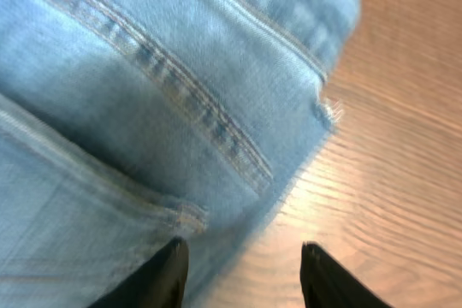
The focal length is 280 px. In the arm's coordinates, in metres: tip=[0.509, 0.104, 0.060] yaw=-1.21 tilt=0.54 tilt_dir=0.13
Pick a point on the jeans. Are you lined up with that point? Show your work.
Jeans: at (100, 102)
Where the gripper would land: (229, 220)
Offset right in the picture: about -0.050 m
Offset up in the picture: about 0.051 m
Picture right, in the arm's axes = (cos(yaw), sin(yaw)) = (cos(-1.21), sin(-1.21)) = (0.353, -0.936)
Picture up, in the arm's axes = (-sin(yaw), cos(yaw)) = (0.936, 0.353)
Move = offset right * picture right + offset up * picture up = -0.050 * (0.353, -0.936) + 0.051 * (0.936, 0.353) = (0.030, 0.065) m
New position = tip + move = (0.509, 0.104) + (0.030, 0.065) = (0.539, 0.169) m
Distance to move = sqrt(0.030^2 + 0.065^2) = 0.072 m
Lined up (within 0.02 m)? 0.072 >= 0.02, so no
